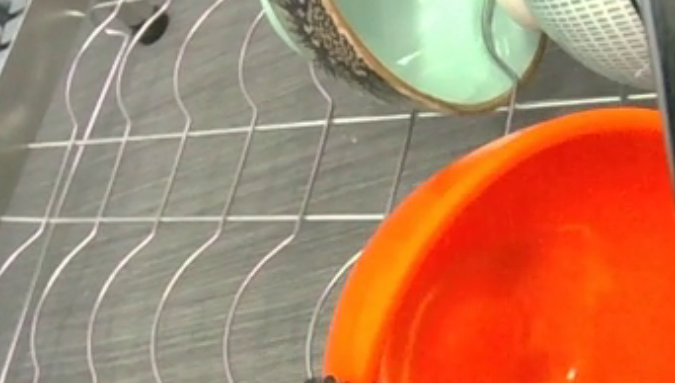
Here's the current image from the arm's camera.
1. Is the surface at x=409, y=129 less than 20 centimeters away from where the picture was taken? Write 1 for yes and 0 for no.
0
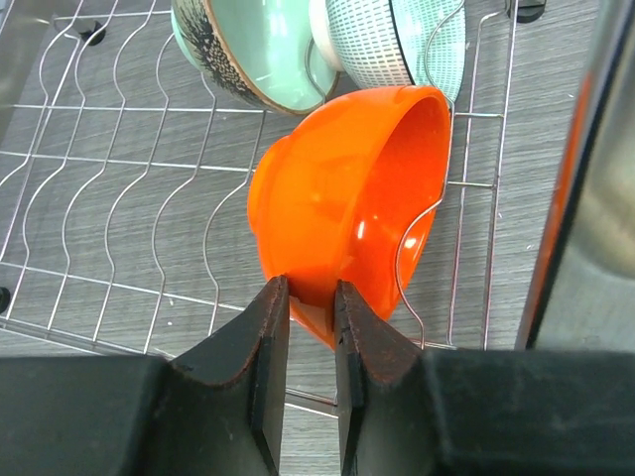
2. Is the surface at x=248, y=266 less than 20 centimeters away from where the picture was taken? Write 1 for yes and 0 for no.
0
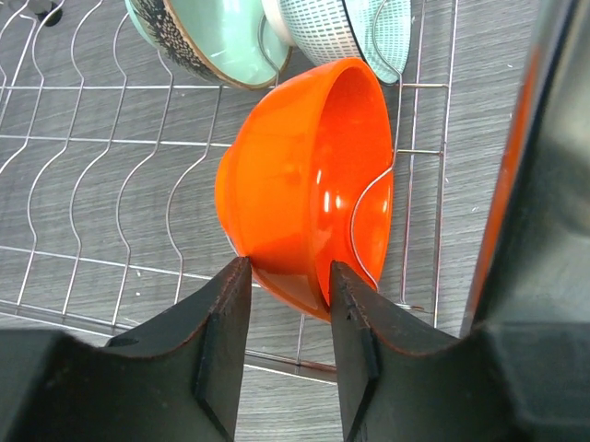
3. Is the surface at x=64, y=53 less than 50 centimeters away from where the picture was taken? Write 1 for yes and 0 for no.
1
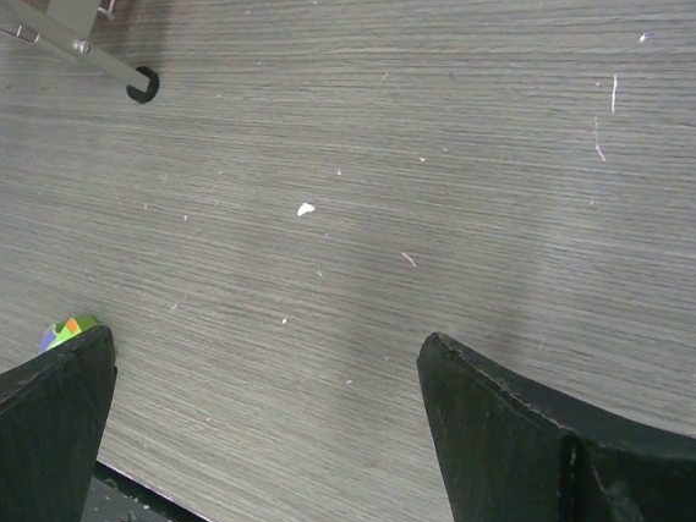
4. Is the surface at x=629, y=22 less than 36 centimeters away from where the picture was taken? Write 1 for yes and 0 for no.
1
